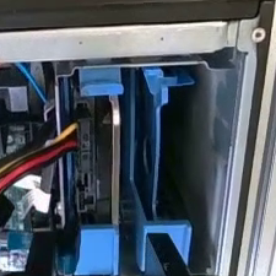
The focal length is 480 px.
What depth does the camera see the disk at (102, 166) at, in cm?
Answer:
I'd say 21.0 centimeters.
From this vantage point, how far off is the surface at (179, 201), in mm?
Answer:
Maybe 284 millimeters.
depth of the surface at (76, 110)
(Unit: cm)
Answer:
Looks like 19.3 centimeters.
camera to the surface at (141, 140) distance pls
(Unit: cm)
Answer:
Looks like 25.9 centimeters.
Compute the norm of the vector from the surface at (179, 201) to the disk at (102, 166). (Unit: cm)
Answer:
Best guess: 8.7 centimeters.
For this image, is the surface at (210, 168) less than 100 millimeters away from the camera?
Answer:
nope
